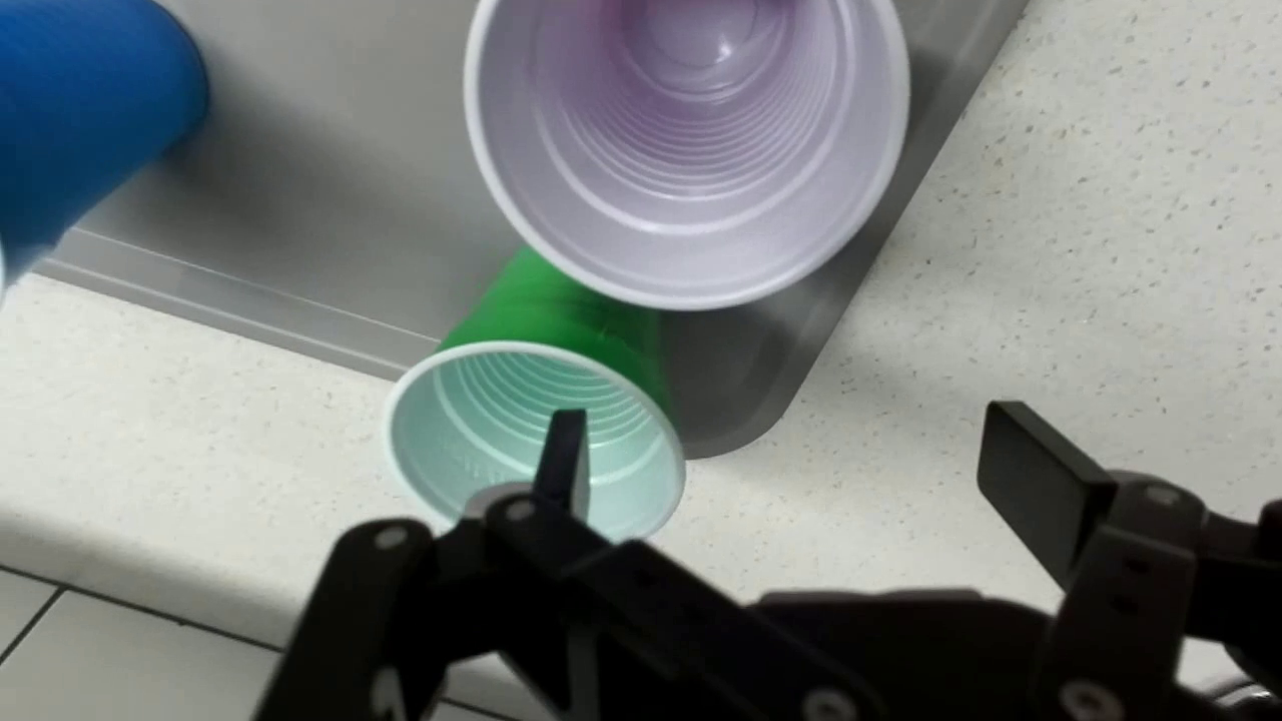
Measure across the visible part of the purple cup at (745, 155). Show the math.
Physical span ≈ 9.1 cm
Opposite edges: (476, 155), (897, 155)
Span in the image = 897 - 476 = 421 px
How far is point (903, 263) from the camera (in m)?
0.304
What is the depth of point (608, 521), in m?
0.250
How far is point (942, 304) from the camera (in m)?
0.314
